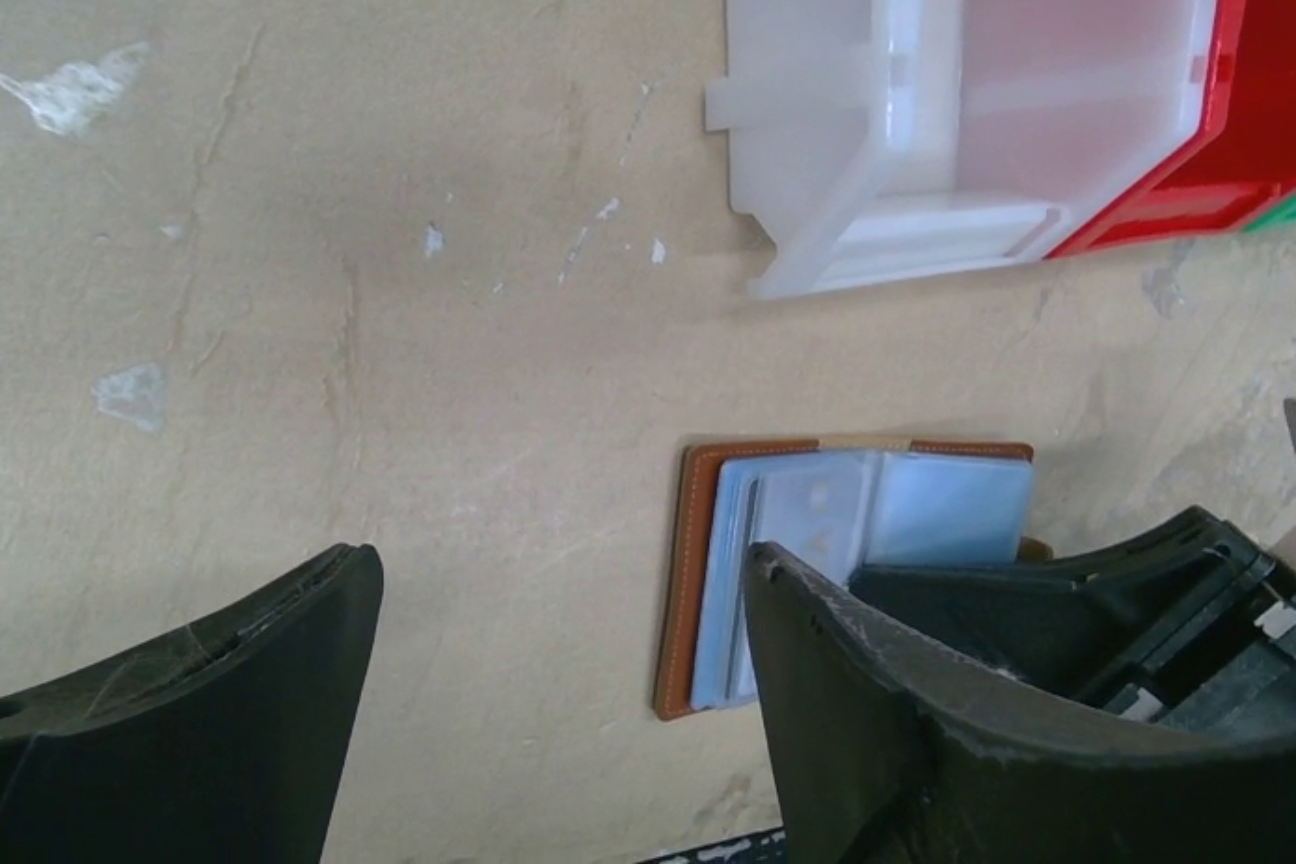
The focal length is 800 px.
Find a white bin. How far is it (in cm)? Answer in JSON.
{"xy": [946, 105], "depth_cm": 28.5}
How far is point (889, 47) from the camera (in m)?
0.175
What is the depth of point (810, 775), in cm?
10.5
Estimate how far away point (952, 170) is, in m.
0.293
